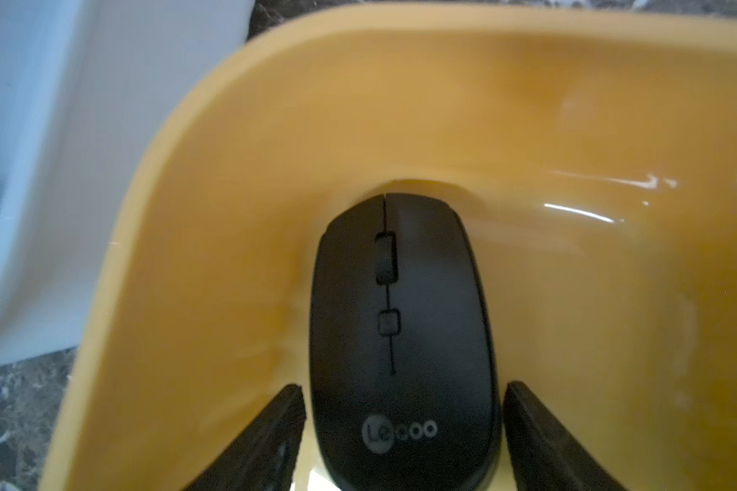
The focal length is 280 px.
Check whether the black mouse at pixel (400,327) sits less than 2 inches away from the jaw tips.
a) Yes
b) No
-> a) Yes
